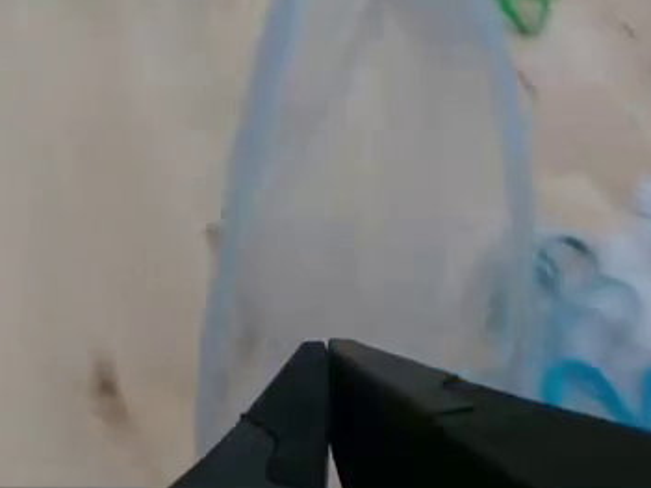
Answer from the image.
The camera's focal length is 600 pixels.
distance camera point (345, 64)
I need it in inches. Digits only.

11.8

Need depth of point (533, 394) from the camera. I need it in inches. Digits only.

8.6

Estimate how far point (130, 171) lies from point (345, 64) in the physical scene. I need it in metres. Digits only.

0.120

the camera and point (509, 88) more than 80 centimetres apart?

no

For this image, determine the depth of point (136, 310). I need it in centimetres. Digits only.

21.8

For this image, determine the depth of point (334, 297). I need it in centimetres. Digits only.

23.4

